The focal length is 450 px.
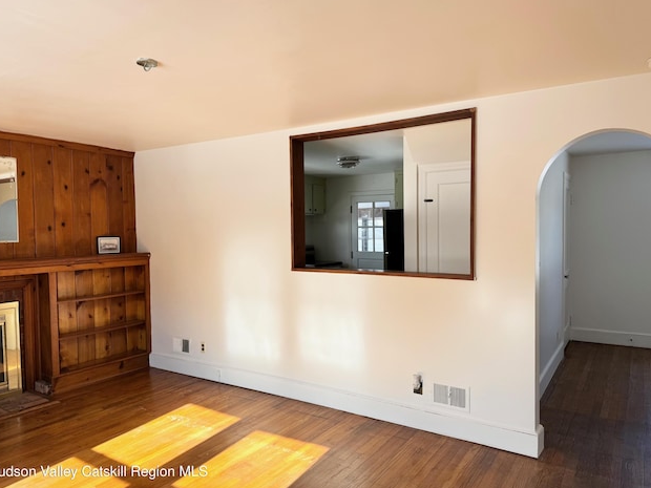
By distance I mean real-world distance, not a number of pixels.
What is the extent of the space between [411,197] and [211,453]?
2596 mm

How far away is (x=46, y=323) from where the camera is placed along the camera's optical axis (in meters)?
4.11

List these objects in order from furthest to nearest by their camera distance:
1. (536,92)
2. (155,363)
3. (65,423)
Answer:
1. (155,363)
2. (65,423)
3. (536,92)

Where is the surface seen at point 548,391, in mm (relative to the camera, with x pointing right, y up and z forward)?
(1999, -1326, 4027)

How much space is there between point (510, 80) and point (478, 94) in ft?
1.03

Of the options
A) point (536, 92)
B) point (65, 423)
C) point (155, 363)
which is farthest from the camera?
point (155, 363)

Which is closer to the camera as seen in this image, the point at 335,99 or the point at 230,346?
the point at 335,99

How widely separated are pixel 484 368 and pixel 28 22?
3.15 meters

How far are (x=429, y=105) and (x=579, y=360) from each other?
11.6 feet

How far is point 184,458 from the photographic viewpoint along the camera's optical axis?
2.92 metres

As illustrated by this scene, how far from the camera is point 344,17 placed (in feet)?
5.94

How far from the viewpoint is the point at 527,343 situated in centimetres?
291

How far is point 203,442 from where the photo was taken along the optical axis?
314cm

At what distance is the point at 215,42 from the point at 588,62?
1909 mm

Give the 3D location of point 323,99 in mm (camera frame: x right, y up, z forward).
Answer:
(-11, 969, 2985)

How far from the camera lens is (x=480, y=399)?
3.08 m

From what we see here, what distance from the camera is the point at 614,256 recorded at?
5.59 metres

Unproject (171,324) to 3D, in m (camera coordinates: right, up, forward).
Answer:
(-1.64, -0.86, 4.76)

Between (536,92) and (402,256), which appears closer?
(536,92)

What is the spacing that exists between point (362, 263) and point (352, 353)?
376 cm

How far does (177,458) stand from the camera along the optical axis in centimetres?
292

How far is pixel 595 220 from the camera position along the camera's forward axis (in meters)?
5.68

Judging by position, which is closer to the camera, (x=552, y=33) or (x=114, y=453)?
(x=552, y=33)
